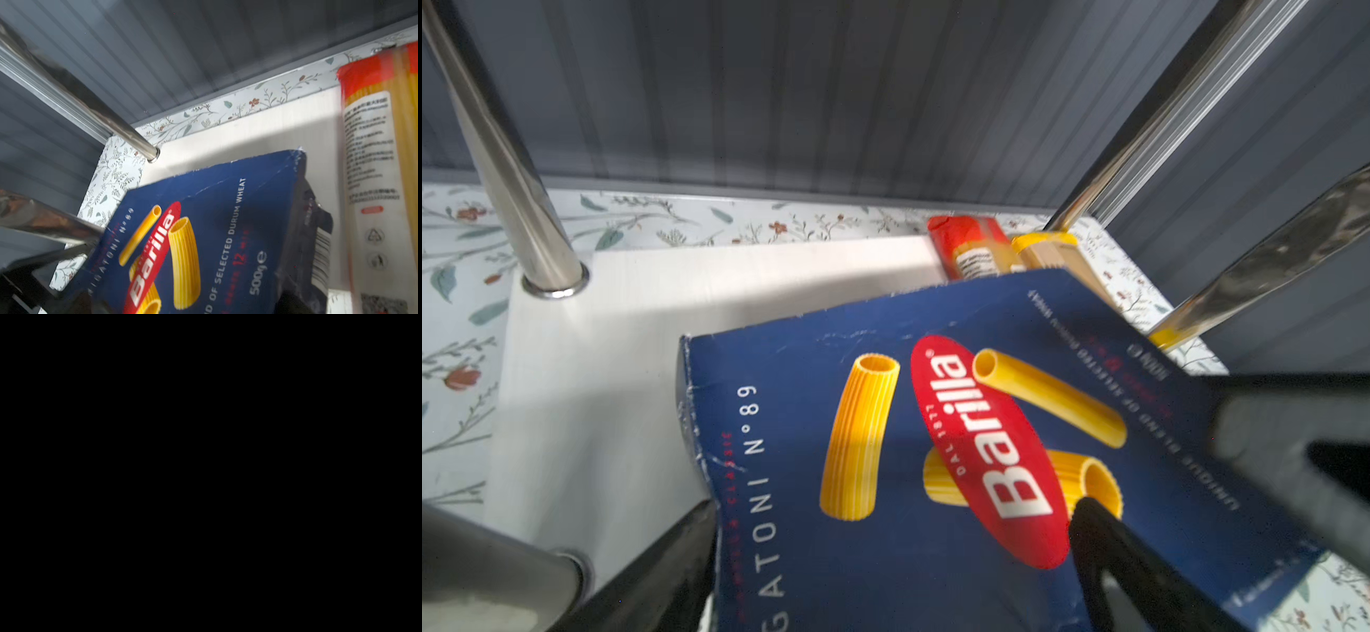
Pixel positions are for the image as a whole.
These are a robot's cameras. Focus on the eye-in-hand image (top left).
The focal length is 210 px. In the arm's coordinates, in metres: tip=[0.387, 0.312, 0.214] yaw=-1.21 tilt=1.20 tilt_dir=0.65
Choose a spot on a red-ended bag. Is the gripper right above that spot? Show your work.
Red-ended bag: at (413, 162)
Where the gripper would land: (195, 306)
Offset right in the image ≈ 0.130 m
Offset up in the image ≈ 0.081 m
Image right, in the arm's axes = (cos(yaw), sin(yaw)) = (cos(-1.21), sin(-1.21)) = (0.353, -0.936)
Image up, in the arm's axes = (-sin(yaw), cos(yaw)) = (0.936, 0.353)
Move = offset right × image right + offset up × image up = 0.130 × (0.353, -0.936) + 0.081 × (0.936, 0.353) = (0.122, -0.093) m
Goal = tip + move = (0.387, 0.312) + (0.122, -0.093) = (0.509, 0.219) m
Length of the move = √(0.122² + (-0.093)²) = 0.153 m
Lined up (within 0.02 m)? 0.153 ≥ 0.02, so no
